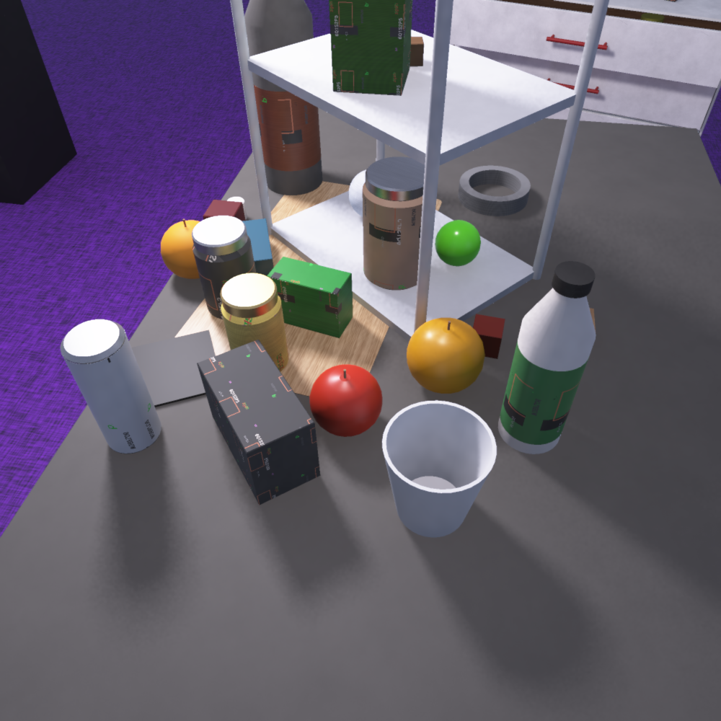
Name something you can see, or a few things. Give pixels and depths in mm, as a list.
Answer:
- box (261, 420): 520 mm

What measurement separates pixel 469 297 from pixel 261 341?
0.267 meters

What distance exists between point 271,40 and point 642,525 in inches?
27.33

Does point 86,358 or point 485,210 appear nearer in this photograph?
point 86,358

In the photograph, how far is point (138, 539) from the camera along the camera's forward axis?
533 millimetres

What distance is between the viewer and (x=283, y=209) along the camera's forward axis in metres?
0.898

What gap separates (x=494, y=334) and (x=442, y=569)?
0.860 ft

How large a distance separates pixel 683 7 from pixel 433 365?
1612 mm

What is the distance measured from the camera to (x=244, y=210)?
87.0cm

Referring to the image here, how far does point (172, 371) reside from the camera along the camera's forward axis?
668 mm

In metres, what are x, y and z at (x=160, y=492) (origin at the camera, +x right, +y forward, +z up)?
(-0.185, 0.565, -0.122)

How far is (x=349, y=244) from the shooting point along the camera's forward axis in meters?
0.815

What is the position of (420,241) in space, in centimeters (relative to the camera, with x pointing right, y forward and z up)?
(5.7, 58.4, 11.3)

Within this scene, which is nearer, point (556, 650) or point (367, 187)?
point (556, 650)

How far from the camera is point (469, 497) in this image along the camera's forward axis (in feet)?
1.561

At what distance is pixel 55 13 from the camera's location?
3912 millimetres

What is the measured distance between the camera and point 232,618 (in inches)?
19.06

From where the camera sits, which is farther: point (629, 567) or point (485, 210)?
point (485, 210)
